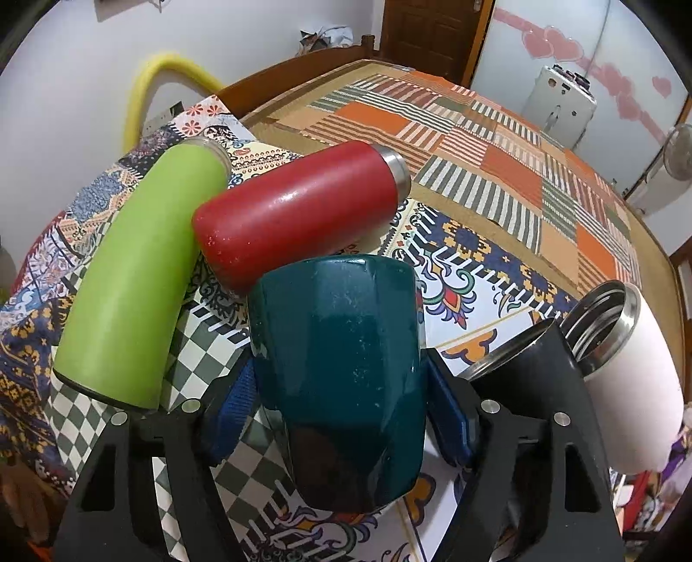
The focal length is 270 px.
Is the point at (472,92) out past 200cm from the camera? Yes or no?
no

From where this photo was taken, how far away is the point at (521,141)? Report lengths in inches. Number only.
24.5

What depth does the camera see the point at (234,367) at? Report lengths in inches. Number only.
3.7

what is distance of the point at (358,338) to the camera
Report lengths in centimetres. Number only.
8.0

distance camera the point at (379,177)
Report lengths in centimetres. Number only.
13.6

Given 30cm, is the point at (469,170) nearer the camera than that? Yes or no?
no

